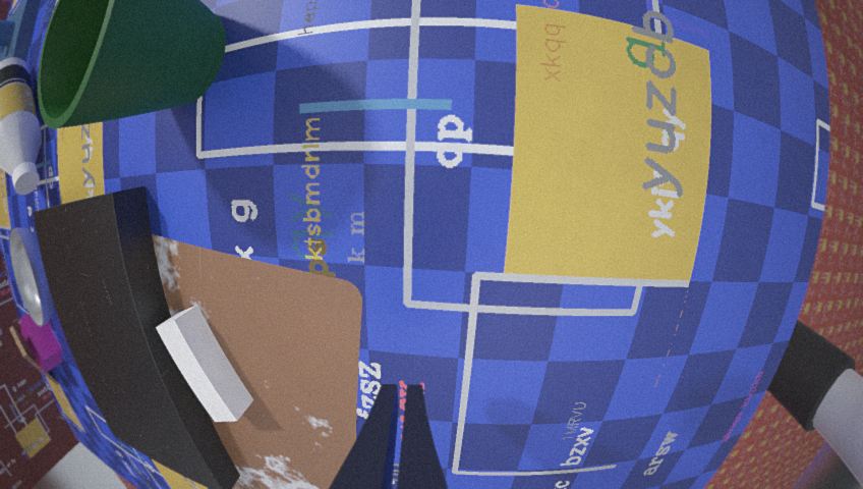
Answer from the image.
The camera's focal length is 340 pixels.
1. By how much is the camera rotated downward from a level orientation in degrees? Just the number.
74
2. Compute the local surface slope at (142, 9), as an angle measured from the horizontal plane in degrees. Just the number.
85
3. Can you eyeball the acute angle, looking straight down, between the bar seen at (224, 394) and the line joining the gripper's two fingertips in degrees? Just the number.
69
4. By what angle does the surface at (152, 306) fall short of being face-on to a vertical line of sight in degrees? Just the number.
90
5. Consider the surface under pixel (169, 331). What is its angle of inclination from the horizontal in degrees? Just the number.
0
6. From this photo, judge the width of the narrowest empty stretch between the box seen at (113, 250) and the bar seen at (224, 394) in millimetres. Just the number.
9
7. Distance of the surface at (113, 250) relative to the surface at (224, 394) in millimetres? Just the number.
114
